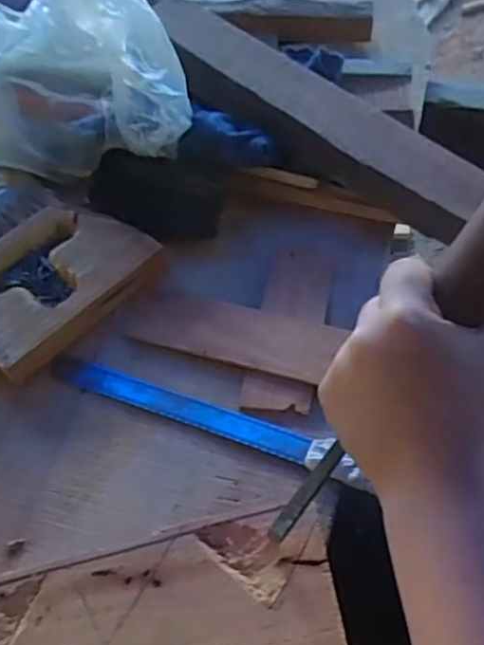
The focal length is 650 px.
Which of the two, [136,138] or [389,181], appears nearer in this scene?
[389,181]

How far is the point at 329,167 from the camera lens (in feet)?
1.67

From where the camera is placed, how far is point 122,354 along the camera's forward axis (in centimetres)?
47.1

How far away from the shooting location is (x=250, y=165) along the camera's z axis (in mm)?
521

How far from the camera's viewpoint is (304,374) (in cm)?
43.4

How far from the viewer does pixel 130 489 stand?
412mm

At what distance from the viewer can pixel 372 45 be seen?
0.64 metres

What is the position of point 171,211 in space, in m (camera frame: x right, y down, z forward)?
(-0.055, -0.086, 0.521)

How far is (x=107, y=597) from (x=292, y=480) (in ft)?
0.41

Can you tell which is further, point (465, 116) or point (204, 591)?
point (465, 116)

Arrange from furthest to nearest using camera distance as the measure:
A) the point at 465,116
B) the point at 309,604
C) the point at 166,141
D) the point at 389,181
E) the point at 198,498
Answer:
the point at 465,116
the point at 166,141
the point at 389,181
the point at 198,498
the point at 309,604

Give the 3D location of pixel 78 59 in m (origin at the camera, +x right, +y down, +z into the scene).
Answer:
(-0.136, -0.220, 0.571)

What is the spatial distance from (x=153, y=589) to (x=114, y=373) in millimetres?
159

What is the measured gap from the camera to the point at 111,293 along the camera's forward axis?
482 millimetres

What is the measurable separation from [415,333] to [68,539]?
0.25 m

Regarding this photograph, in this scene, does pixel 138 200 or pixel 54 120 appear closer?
pixel 138 200

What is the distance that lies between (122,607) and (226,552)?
6.3cm

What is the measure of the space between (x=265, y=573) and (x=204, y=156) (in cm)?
31.7

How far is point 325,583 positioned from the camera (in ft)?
1.14

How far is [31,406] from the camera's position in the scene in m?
0.46

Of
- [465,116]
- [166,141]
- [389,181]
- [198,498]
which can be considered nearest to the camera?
[198,498]

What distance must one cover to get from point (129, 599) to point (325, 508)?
0.408 feet

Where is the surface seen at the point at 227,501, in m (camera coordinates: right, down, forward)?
(-0.009, 0.111, 0.400)
